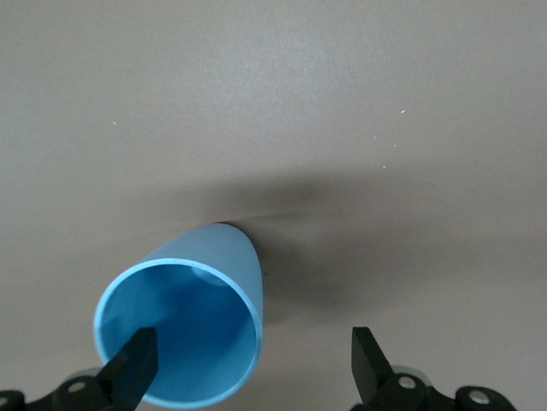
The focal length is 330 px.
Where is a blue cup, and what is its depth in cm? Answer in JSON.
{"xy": [194, 290], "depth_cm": 24.1}
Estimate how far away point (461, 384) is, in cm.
28.1
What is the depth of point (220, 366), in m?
0.178
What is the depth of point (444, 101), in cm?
22.1
